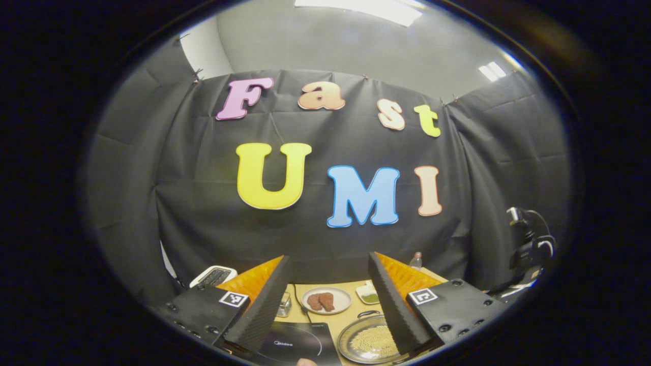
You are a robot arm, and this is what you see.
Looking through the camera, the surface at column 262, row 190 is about 68 cm away.
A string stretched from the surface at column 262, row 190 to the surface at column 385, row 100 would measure 93 cm.
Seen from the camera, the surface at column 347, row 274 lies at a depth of 72 cm.
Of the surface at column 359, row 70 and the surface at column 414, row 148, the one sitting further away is the surface at column 359, row 70.
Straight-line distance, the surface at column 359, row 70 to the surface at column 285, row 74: 69 cm.
